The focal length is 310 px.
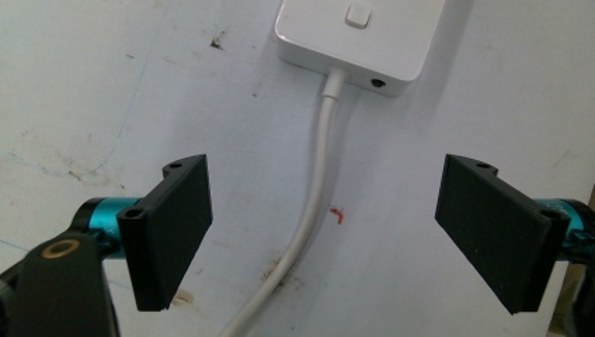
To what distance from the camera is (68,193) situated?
19.9 centimetres

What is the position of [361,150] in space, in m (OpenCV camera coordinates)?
(0.041, -0.011, 0.195)

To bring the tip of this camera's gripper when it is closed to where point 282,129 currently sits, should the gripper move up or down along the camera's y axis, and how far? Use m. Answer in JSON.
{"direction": "up", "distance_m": 0.032}

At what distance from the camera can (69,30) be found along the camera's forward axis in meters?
0.20

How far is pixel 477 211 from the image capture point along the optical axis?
3.48 inches

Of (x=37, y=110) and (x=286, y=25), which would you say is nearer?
(x=286, y=25)

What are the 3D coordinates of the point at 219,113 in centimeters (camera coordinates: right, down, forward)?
(-5.1, -3.6, 19.9)

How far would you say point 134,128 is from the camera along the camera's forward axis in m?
0.20

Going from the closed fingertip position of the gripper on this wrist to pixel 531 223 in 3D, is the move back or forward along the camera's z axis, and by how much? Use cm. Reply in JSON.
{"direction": "back", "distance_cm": 4.4}

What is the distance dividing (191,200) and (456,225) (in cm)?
8.5

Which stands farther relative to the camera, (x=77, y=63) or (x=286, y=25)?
(x=77, y=63)

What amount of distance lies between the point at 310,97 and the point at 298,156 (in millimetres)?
39

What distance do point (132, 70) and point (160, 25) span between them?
3.6 cm

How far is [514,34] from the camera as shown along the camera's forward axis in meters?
0.20

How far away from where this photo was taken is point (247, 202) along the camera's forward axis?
0.20 metres

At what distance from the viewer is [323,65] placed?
7.22 inches

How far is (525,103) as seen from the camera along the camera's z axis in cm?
19.4

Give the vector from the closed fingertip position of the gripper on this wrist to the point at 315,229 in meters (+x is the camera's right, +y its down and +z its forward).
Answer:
(0.001, 0.031, 0.080)

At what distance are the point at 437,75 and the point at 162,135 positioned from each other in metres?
0.18

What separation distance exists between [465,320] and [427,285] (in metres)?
0.03

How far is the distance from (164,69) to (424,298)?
0.22 meters

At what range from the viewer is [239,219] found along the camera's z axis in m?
0.20

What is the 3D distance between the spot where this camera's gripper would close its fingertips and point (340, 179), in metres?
0.08

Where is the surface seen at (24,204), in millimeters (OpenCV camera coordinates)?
(-181, 24, 200)
